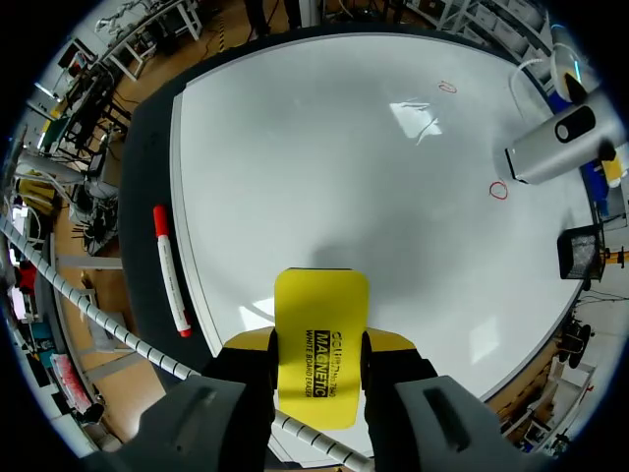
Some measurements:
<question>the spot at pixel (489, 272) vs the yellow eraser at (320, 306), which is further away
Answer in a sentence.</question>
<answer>Of the spot at pixel (489, 272) and the yellow eraser at (320, 306), the one farther from the camera is the spot at pixel (489, 272).</answer>
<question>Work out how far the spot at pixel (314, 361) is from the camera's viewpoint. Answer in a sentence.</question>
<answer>The spot at pixel (314, 361) sits 93 mm from the camera.</answer>
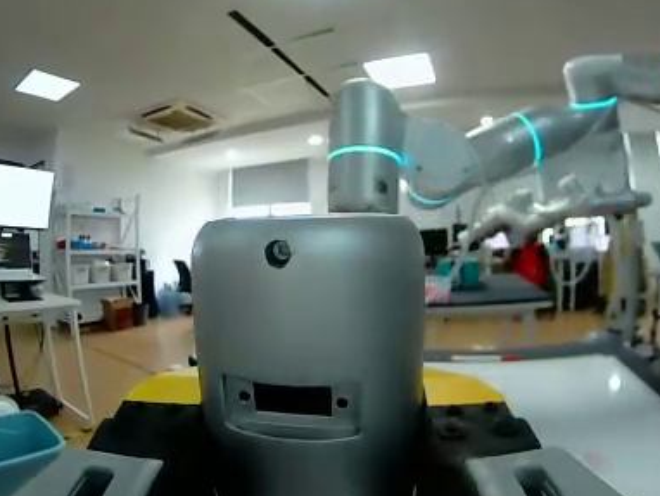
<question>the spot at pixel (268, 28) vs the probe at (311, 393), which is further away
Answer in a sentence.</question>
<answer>Of the spot at pixel (268, 28) and the probe at (311, 393), the one farther from the camera is the spot at pixel (268, 28).</answer>
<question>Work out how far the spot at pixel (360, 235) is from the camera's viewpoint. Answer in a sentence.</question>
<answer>The spot at pixel (360, 235) sits 69 mm from the camera.</answer>
